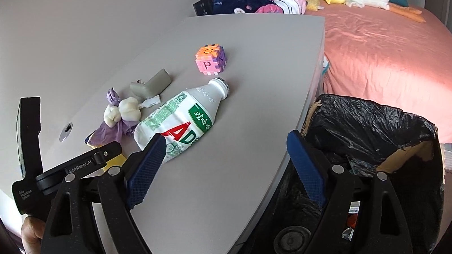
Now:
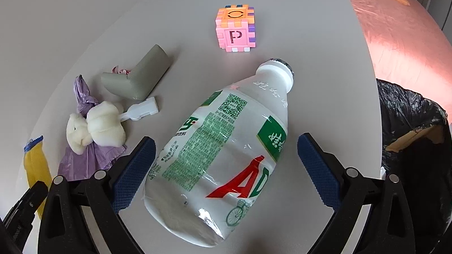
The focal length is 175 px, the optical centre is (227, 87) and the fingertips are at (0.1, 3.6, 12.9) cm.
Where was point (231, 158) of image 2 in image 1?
[174, 119]
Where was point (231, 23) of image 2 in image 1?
[203, 57]
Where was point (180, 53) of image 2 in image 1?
[180, 75]
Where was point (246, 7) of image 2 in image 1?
[216, 46]
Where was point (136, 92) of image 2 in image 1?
[149, 94]
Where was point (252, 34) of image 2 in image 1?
[216, 63]
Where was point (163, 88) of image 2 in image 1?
[164, 93]
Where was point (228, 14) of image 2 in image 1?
[204, 51]
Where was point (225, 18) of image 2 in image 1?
[201, 53]
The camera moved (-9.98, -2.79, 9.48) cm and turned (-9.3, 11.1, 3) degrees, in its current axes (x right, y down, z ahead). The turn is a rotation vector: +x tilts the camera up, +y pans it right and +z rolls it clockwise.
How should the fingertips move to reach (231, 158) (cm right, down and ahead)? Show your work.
In image 1: (174, 119)
Lens distortion: too large to triangulate
Estimated depth ≈ 8.8 cm
Right of the camera ≈ 0.2 cm
Down from the camera ≈ 3.8 cm
From the fingertips = (right, down, depth) - fingertips = (0.2, 3.8, 8.8) - (0.1, 3.6, 12.9) = (0.1, 0.2, -4.1) cm
Between the fingers? maybe
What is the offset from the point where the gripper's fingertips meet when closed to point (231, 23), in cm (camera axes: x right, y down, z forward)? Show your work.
In image 1: (203, 57)
Lens distortion: small
With the camera's turn undone = (203, 57) rotated by (9.3, -11.1, -3) degrees = (163, 27)
Parallax in x = 163 - 231 = -68 px
Pixels from centre = 163 - 227 = -64 px
Depth = (focal length × move right - pixels from centre × move ahead) / parallax = (175 × (-9.98) - (-64) × 9.48) / (-68) = (-1746.5 - (-606.72)) / (-68) = -1139.78 / (-68) = 16.8 cm
Right of the camera ≈ 0.4 cm
Down from the camera ≈ -6.5 cm
From the fingertips = (right, down, depth) - fingertips = (0.4, -6.5, 16.8) - (0.1, 3.6, 12.9) = (0.3, -10.1, 3.9) cm
Between the fingers? no
